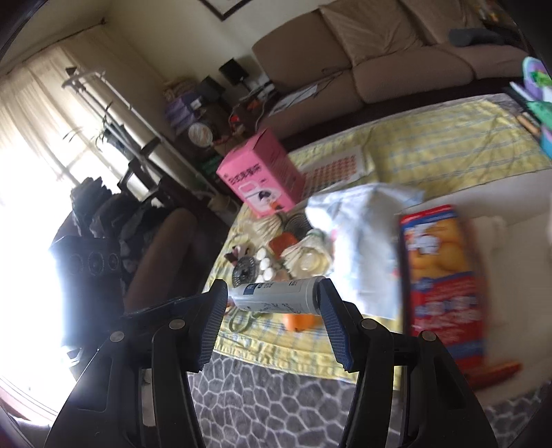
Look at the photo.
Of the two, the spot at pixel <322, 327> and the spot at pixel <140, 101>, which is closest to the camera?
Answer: The spot at pixel <322, 327>
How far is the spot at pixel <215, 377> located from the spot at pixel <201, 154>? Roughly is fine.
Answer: Roughly 184 cm
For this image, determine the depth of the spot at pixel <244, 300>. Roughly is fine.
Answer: Roughly 14 cm
